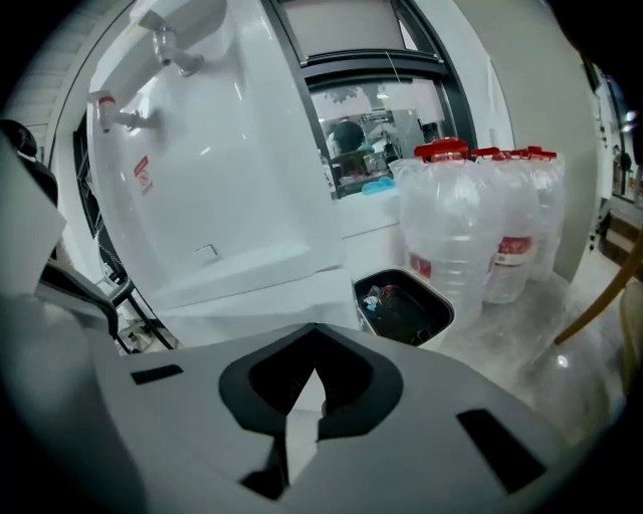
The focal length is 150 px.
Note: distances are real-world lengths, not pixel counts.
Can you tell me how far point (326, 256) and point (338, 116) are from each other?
3.928 ft

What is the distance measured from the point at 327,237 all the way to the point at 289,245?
0.037m

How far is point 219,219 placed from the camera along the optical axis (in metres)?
0.134

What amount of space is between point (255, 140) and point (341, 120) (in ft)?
3.690

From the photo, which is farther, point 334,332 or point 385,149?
point 385,149

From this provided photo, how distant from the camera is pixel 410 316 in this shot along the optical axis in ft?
1.077

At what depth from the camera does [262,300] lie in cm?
12.6

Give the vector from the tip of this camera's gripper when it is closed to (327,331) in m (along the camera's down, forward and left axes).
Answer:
(-0.002, -0.015, -0.011)

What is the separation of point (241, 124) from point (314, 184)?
0.290 ft

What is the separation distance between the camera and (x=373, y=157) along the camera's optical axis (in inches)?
34.85

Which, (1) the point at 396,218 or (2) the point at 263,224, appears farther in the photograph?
(1) the point at 396,218

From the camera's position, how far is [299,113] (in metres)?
0.083

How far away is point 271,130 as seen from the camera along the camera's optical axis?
89mm

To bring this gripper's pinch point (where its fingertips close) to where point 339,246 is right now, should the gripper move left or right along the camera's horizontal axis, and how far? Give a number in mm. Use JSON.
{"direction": "right", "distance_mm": 22}

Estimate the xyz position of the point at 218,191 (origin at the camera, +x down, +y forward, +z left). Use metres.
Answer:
(-0.059, 0.123, 0.097)

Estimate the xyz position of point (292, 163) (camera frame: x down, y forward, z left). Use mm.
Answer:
(-63, 97, 19)

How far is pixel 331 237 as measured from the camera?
0.388 ft

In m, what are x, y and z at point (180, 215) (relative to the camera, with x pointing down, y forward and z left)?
(-0.041, 0.130, 0.154)

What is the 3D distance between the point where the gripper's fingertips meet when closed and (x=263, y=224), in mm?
98

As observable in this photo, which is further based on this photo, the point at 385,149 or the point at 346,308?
the point at 385,149

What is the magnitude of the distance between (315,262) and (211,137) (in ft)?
0.496

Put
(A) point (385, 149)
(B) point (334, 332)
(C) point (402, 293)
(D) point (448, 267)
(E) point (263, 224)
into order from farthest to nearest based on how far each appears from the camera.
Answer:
1. (A) point (385, 149)
2. (C) point (402, 293)
3. (D) point (448, 267)
4. (E) point (263, 224)
5. (B) point (334, 332)

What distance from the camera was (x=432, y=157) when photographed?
0.248m

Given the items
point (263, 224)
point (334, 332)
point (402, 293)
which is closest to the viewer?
point (334, 332)

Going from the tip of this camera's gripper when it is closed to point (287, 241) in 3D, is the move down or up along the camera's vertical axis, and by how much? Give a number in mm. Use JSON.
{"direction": "up", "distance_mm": 64}

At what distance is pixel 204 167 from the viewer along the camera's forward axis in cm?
11.2

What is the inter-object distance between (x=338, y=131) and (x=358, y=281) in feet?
3.338
